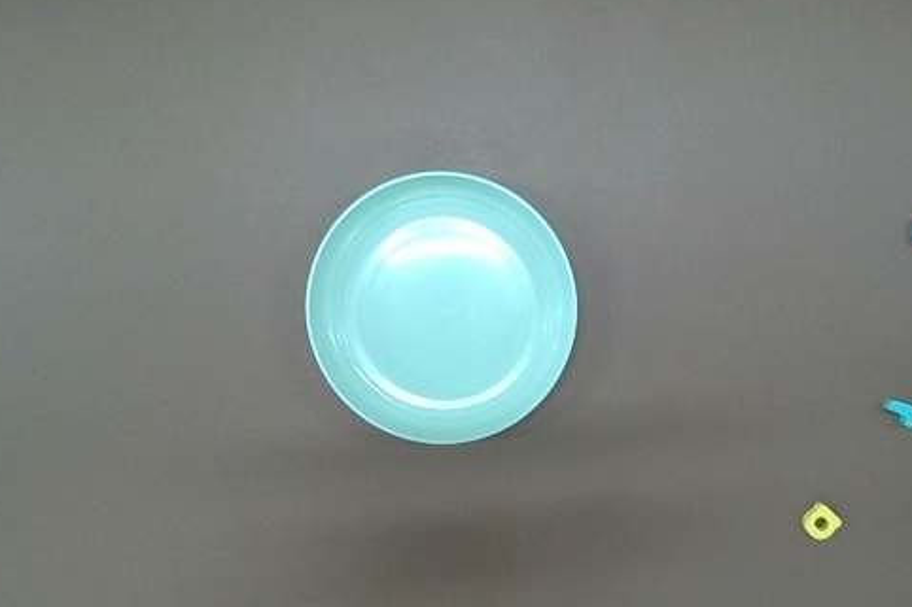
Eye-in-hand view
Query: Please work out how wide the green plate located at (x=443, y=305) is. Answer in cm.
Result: about 19.8 cm
